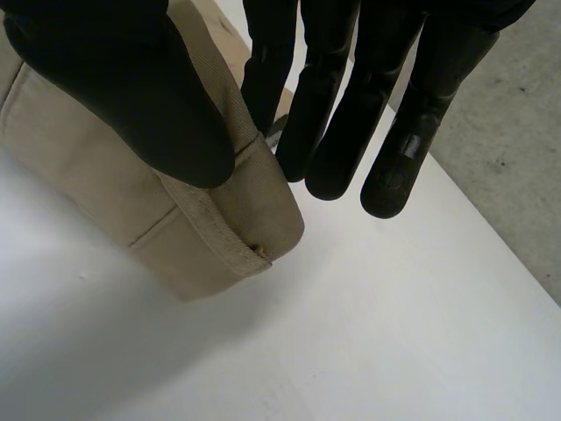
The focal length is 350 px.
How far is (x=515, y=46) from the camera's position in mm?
536

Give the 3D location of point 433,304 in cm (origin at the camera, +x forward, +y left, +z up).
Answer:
(33.2, -15.1, -9.4)

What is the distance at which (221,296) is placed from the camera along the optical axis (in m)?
0.207

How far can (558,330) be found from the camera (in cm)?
49.1

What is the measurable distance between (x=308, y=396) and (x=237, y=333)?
0.056m

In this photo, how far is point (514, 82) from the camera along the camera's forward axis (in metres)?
0.545

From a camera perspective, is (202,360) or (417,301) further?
(417,301)

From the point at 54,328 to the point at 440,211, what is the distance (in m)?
0.479

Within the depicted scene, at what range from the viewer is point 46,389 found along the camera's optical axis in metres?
0.141

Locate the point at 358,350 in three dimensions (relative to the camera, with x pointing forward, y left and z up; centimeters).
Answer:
(24.2, -5.7, -10.1)

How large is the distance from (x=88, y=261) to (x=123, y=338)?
4.3 centimetres

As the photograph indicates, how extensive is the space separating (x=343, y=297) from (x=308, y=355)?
0.204 feet

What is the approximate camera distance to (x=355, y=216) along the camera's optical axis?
34.5cm

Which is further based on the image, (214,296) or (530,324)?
(530,324)

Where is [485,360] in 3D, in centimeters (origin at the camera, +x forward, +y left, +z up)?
(32.7, -19.9, -14.6)

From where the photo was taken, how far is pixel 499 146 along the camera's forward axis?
0.574 m

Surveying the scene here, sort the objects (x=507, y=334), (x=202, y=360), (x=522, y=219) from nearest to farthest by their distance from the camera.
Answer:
(x=202, y=360), (x=507, y=334), (x=522, y=219)

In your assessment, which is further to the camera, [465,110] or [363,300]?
[465,110]

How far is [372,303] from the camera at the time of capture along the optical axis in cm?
28.1

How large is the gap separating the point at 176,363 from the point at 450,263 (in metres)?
0.350

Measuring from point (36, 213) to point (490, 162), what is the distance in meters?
0.643

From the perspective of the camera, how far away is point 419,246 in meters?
0.389

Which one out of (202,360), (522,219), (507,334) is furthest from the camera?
(522,219)
